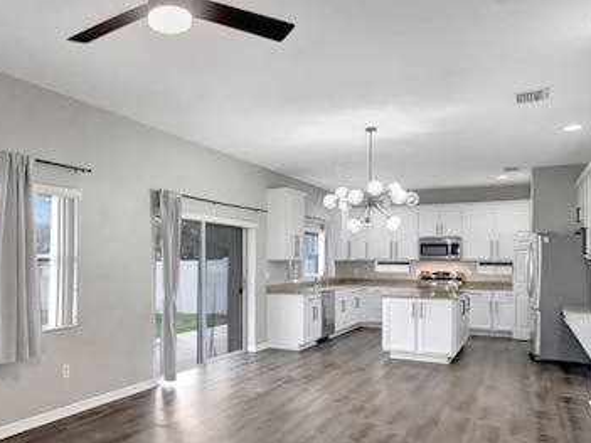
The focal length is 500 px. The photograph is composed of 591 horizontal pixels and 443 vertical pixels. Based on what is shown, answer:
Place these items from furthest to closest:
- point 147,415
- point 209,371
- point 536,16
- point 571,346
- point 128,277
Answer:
point 571,346 → point 209,371 → point 128,277 → point 147,415 → point 536,16

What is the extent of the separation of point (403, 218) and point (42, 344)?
8.22 m

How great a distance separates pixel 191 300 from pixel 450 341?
3.44 meters

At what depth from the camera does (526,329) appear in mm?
9129

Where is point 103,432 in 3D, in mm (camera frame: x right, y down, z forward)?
(-1533, 1681, 3695)

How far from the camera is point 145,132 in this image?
17.3ft

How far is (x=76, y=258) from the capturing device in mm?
4283

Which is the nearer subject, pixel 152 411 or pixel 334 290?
pixel 152 411

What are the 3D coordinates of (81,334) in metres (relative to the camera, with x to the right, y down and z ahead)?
(-1.96, 1.03, 4.28)

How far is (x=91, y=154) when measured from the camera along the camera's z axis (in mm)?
4523

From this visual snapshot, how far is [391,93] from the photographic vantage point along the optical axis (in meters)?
4.58

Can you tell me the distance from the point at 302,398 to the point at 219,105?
2966 mm

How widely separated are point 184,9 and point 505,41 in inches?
93.9

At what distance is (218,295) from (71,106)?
3462 mm

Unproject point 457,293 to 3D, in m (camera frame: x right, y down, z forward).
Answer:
(2.36, 1.12, 7.94)

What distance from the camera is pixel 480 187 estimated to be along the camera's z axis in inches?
418

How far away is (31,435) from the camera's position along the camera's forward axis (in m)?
3.55

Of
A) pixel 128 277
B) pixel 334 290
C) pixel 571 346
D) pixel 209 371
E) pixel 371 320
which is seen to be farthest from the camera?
pixel 371 320

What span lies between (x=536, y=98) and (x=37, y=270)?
4513 mm

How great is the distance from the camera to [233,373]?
19.5 ft

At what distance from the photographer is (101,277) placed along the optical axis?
4575 millimetres

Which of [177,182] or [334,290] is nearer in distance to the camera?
[177,182]

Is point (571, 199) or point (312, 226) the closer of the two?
point (571, 199)
